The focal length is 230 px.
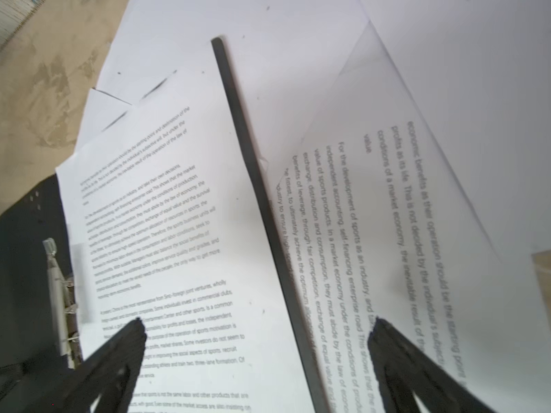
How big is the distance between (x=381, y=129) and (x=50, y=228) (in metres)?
0.32

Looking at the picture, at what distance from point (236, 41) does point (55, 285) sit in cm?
23.9

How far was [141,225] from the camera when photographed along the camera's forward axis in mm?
178

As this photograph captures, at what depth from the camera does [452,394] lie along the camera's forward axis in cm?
6.4

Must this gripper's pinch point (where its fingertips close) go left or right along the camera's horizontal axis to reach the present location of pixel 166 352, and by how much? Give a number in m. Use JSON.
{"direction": "left", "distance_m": 0.072}

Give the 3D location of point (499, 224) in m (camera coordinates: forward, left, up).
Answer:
(0.102, -0.091, -0.007)

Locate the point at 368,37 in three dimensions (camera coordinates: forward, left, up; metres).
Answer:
(0.121, -0.047, 0.081)

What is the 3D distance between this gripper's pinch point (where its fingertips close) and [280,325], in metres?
0.04

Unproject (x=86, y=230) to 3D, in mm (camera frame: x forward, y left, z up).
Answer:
(204, 177, -21)

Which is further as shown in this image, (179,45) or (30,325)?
(30,325)

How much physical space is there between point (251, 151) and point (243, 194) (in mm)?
25

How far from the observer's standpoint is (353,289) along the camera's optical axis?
122mm

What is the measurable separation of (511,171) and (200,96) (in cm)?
16.9

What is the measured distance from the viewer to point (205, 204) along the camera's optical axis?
0.507ft

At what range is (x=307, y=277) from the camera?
0.13 m

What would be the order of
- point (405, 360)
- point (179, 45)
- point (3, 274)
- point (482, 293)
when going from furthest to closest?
point (3, 274) > point (179, 45) > point (482, 293) > point (405, 360)

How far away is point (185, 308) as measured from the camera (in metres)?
0.16

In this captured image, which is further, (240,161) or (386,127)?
(240,161)

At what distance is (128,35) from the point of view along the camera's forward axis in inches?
7.60

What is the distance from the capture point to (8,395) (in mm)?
260

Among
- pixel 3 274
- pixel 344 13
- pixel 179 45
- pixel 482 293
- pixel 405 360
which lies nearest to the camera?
pixel 405 360

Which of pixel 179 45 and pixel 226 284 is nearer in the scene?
pixel 226 284

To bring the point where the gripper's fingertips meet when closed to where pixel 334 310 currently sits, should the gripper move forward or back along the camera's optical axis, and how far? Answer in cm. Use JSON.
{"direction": "forward", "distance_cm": 3.1}

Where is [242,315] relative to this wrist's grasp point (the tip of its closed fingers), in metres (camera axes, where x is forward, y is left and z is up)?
(0.049, 0.012, -0.014)

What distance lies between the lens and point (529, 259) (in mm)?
99

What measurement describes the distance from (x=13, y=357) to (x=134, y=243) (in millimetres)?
261

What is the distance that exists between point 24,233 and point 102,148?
0.554 ft
